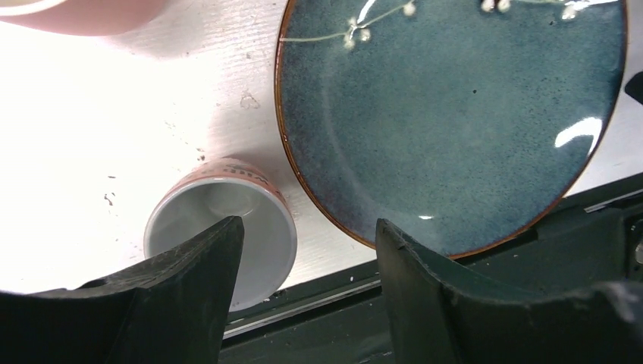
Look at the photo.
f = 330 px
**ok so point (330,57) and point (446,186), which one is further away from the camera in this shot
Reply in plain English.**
Point (446,186) is farther.

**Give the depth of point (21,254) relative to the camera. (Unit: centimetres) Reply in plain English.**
About 21.8 centimeters.

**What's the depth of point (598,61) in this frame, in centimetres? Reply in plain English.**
19.9 centimeters or so.

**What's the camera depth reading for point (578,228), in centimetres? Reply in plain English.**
The camera is 30.4 centimeters from point (578,228).

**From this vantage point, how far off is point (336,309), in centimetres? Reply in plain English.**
The depth is 28.2 centimeters.

